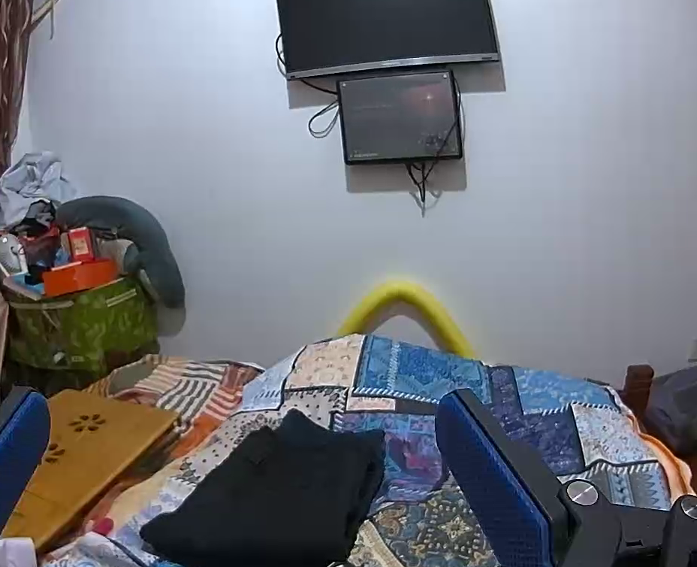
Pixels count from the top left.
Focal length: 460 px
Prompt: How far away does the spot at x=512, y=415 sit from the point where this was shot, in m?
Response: Roughly 0.728 meters from the viewpoint.

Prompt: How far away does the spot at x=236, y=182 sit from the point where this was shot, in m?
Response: Roughly 1.700 meters from the viewpoint.

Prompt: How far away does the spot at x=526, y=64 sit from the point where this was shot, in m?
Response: Roughly 1.395 meters from the viewpoint.

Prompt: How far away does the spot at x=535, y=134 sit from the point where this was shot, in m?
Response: Roughly 1.452 meters from the viewpoint.

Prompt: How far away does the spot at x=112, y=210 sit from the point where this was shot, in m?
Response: Roughly 1.598 meters from the viewpoint.

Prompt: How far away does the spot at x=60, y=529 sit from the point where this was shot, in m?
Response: Roughly 0.529 meters from the viewpoint.

